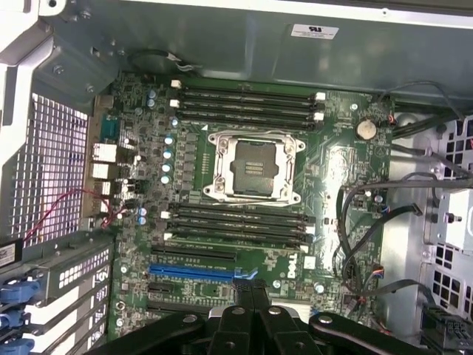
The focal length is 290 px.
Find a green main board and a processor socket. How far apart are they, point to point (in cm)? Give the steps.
Green main board: pixel (335, 159), depth ≈ 31.2 cm
Processor socket: pixel (255, 163), depth ≈ 31.1 cm
Difference across the image ≈ 8.7 cm
Depth difference = 31.2 - 31.1 = 0.1 cm
Distance = √(difference across the image² + depth difference²) = √(8.7² + 0.1²) = 8.7 cm
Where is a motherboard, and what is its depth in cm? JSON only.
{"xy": [225, 173], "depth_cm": 31.0}
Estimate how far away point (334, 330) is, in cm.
9.9
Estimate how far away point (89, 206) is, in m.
0.293
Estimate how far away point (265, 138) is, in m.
0.310
